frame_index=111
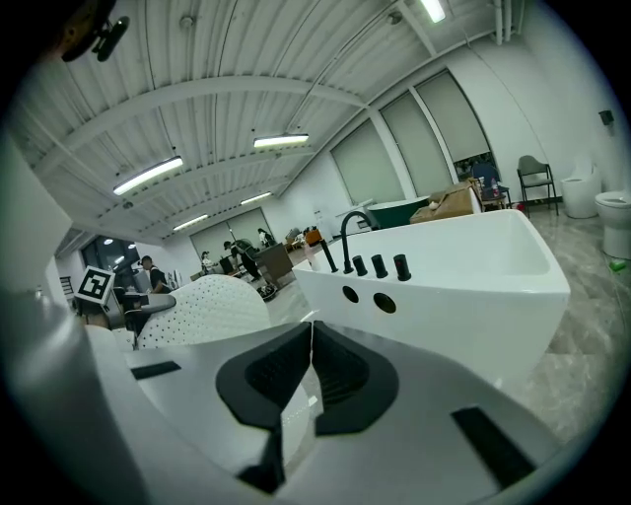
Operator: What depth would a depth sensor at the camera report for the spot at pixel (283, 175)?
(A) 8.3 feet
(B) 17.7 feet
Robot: B
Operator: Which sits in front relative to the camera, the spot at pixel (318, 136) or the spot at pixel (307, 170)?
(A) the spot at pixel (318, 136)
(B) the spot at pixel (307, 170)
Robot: A
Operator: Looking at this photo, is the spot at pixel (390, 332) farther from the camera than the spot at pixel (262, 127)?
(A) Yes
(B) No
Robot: B
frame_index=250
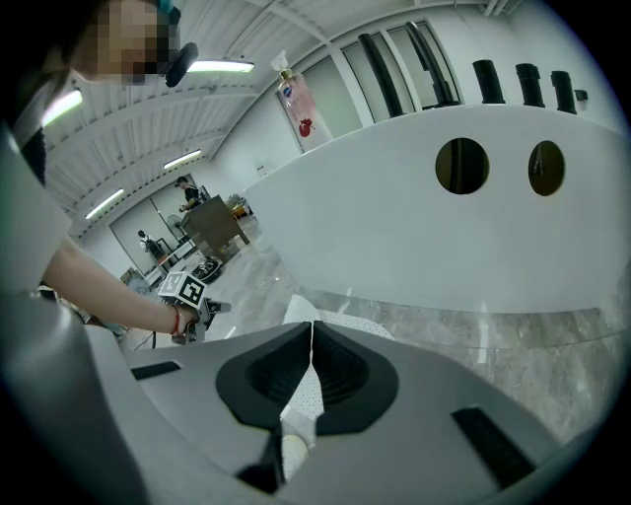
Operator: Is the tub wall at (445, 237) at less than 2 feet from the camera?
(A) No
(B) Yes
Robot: B
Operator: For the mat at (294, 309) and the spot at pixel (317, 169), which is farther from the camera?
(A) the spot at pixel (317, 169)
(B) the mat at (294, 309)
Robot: B
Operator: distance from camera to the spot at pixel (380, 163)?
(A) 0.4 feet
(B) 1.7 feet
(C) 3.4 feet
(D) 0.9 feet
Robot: D
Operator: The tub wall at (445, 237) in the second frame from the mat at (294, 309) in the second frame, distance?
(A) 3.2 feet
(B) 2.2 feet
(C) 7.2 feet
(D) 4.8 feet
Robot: B
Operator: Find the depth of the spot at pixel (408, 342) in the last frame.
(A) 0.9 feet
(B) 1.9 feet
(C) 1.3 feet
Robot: C
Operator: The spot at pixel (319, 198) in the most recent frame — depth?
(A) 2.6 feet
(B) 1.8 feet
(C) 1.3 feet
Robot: C
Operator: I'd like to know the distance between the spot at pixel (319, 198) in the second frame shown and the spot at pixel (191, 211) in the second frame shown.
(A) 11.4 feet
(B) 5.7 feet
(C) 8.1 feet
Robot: B
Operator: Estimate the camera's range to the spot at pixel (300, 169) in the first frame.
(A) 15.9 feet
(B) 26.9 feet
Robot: A
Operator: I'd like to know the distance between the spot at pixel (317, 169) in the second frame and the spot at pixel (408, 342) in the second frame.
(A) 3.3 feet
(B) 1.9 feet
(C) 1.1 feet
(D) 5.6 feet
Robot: B
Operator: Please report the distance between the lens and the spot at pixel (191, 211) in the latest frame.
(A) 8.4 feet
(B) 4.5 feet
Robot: B
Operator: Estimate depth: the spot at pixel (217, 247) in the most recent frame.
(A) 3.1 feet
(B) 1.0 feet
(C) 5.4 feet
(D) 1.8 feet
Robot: C
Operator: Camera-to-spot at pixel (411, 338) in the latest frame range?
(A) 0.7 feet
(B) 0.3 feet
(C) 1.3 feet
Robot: C
